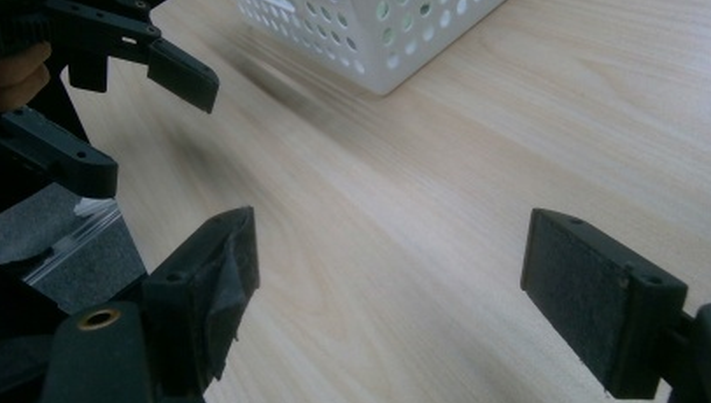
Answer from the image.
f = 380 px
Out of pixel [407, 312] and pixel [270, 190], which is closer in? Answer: Pixel [407, 312].
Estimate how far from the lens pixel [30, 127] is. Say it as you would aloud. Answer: Fourteen centimetres.
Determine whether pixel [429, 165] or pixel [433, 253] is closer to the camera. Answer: Pixel [433, 253].
